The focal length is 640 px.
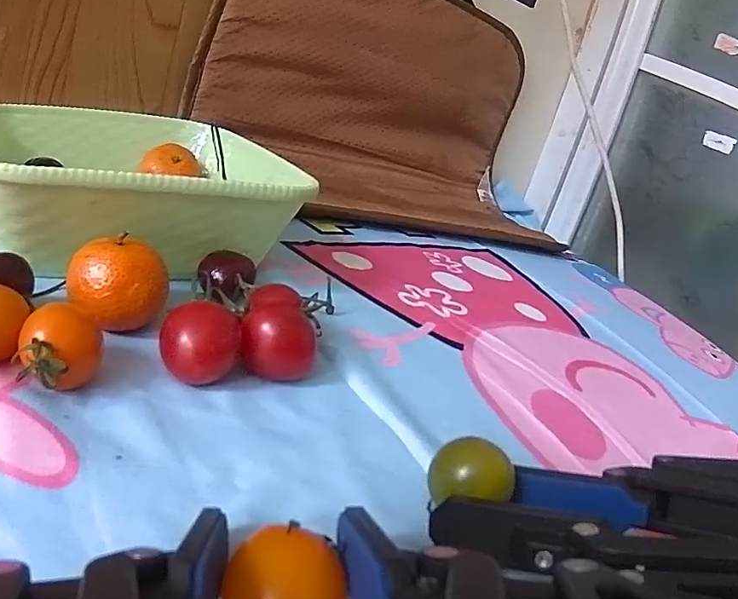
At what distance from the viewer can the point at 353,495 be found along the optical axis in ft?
0.643

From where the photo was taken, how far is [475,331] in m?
0.351

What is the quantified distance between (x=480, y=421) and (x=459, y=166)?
19.59 inches

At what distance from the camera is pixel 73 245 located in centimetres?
25.3

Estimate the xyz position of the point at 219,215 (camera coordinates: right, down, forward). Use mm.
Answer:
(-67, -38, 280)

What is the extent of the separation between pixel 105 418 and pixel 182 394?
0.108 ft

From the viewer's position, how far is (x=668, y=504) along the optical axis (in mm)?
181

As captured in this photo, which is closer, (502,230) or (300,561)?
(300,561)

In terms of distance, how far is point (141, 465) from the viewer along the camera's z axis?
17.4 centimetres

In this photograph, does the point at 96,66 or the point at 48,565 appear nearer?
the point at 48,565

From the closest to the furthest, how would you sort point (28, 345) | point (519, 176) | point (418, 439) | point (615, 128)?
point (28, 345), point (418, 439), point (615, 128), point (519, 176)

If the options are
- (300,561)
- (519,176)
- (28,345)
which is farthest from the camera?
(519,176)

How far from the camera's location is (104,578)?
3.30 inches

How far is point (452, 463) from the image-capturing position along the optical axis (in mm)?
186

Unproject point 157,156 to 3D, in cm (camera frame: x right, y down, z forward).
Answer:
(-13.1, -9.3, 38.0)

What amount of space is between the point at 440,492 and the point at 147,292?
0.130 meters

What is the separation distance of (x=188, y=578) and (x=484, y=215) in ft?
1.946

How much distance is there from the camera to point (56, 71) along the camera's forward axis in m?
0.456

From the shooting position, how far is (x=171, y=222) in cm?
26.9

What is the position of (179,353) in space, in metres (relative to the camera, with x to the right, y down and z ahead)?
(-0.065, 0.018, 0.212)

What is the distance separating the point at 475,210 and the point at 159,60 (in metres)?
0.357

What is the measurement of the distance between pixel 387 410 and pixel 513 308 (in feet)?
0.633

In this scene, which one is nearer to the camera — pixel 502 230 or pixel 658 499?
pixel 658 499
